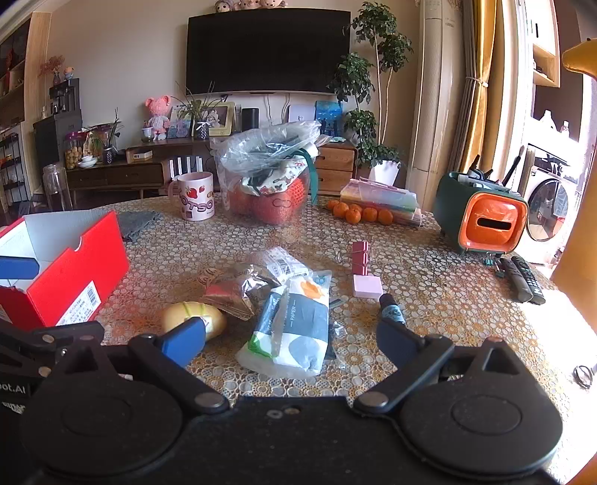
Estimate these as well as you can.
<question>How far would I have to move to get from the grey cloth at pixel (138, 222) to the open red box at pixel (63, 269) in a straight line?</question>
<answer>32.6 cm.</answer>
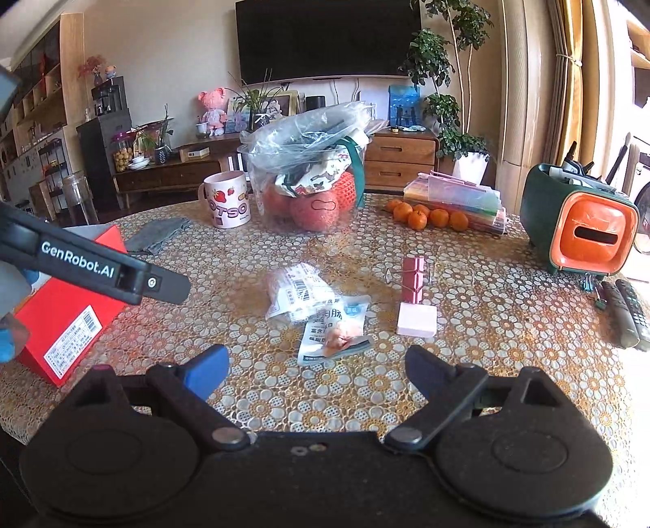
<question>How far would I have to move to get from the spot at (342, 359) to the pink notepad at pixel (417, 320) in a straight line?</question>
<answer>9.1 cm.</answer>
